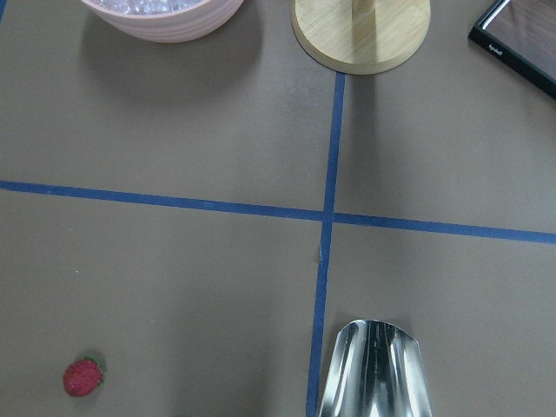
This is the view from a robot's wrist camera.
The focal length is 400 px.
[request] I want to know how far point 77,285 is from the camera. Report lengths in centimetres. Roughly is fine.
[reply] 40 cm.
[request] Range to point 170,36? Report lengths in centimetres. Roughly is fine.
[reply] 39 cm.
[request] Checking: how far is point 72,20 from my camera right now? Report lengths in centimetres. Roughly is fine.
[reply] 46 cm.
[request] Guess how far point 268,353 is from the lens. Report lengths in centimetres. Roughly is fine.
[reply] 38 cm.
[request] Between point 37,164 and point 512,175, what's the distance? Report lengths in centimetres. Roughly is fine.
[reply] 50 cm.
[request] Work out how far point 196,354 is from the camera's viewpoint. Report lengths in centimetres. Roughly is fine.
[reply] 38 cm.
